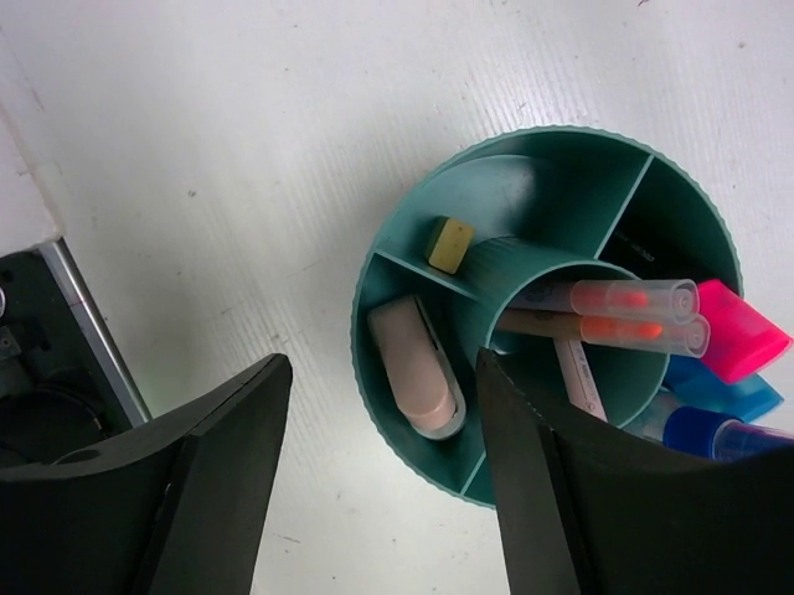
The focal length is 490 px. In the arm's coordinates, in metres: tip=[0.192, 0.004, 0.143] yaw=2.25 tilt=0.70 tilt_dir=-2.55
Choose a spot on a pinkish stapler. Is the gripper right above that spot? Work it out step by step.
Pinkish stapler: pixel (416, 366)
Going straight down, the gripper lands at: (378, 326)
Gap right in the picture ~ 0.014 m
Gap up in the picture ~ -0.014 m
Picture right, in the arm's axes = (cos(yaw), sin(yaw)) = (cos(2.25), sin(2.25)) = (-0.628, 0.778)
Picture up, in the arm's axes = (-sin(yaw), cos(yaw)) = (-0.778, -0.628)
Move = gap right * picture right + gap up * picture up = 0.014 * (-0.628, 0.778) + (-0.014) * (-0.778, -0.628) = (0.002, 0.020) m
Target = tip + move = (0.192, 0.004) + (0.002, 0.020) = (0.194, 0.024) m
Length of the move = sqrt(0.002**2 + 0.020**2) = 0.02010 m
Lined up (within 0.02 m)? 0.02010 >= 0.02, so no
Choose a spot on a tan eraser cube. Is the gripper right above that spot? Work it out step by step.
Tan eraser cube: pixel (448, 243)
Going straight down, the gripper lands at: (378, 326)
Gap right in the picture ~ 0.029 m
Gap up in the picture ~ 0.033 m
Picture right, in the arm's axes = (cos(yaw), sin(yaw)) = (cos(2.25), sin(2.25)) = (-0.628, 0.778)
Picture up, in the arm's axes = (-sin(yaw), cos(yaw)) = (-0.778, -0.628)
Move = gap right * picture right + gap up * picture up = 0.029 * (-0.628, 0.778) + 0.033 * (-0.778, -0.628) = (-0.044, 0.002) m
Target = tip + move = (0.192, 0.004) + (-0.044, 0.002) = (0.148, 0.006) m
Length of the move = sqrt((-0.044)**2 + 0.002**2) = 0.044 m
Lined up (within 0.02 m)? 0.044 >= 0.02, so no
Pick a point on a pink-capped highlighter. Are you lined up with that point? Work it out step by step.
Pink-capped highlighter: pixel (741, 332)
Going straight down, the gripper lands at: (378, 326)
Gap right in the picture ~ 0.122 m
Gap up in the picture ~ 0.003 m
Picture right, in the arm's axes = (cos(yaw), sin(yaw)) = (cos(2.25), sin(2.25)) = (-0.628, 0.778)
Picture up, in the arm's axes = (-sin(yaw), cos(yaw)) = (-0.778, -0.628)
Move = gap right * picture right + gap up * picture up = 0.122 * (-0.628, 0.778) + 0.003 * (-0.778, -0.628) = (-0.079, 0.093) m
Target = tip + move = (0.192, 0.004) + (-0.079, 0.093) = (0.113, 0.097) m
Length of the move = sqrt((-0.079)**2 + 0.093**2) = 0.122 m
Lined up (within 0.02 m)? 0.122 >= 0.02, so no
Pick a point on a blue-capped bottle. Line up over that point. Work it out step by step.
Blue-capped bottle: pixel (710, 433)
Going straight down, the gripper lands at: (378, 326)
Gap right in the picture ~ 0.105 m
Gap up in the picture ~ -0.027 m
Picture right, in the arm's axes = (cos(yaw), sin(yaw)) = (cos(2.25), sin(2.25)) = (-0.628, 0.778)
Picture up, in the arm's axes = (-sin(yaw), cos(yaw)) = (-0.778, -0.628)
Move = gap right * picture right + gap up * picture up = 0.105 * (-0.628, 0.778) + (-0.027) * (-0.778, -0.628) = (-0.045, 0.099) m
Target = tip + move = (0.192, 0.004) + (-0.045, 0.099) = (0.147, 0.103) m
Length of the move = sqrt((-0.045)**2 + 0.099**2) = 0.109 m
Lined up to begin with (within 0.02 m)? 0.109 >= 0.02, so no
